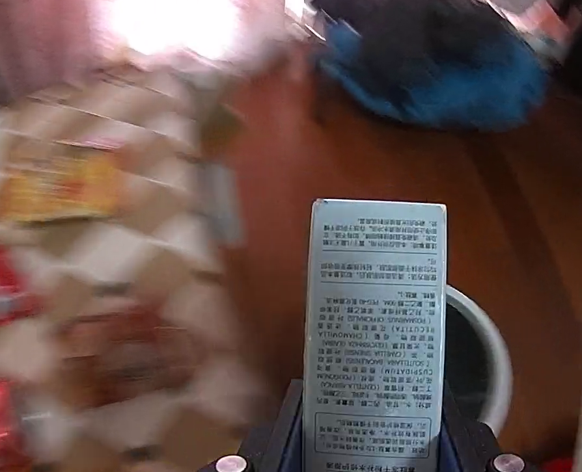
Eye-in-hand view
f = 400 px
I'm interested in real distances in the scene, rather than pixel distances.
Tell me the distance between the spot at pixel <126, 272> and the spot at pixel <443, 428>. That's roughly 0.260 metres.
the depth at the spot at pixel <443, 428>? About 0.085 metres.
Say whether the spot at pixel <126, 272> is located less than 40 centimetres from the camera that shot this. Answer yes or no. yes
